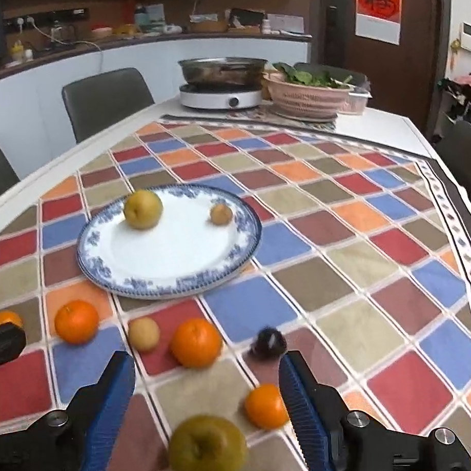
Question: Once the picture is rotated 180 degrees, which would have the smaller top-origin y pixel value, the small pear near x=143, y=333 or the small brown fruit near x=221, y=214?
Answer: The small pear

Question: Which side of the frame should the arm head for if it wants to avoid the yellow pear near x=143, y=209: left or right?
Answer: Right

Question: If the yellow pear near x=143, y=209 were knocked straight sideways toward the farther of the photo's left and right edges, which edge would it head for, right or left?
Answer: Right

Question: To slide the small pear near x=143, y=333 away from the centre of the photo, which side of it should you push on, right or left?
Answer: Right

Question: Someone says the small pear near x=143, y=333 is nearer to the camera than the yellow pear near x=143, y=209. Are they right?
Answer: Yes

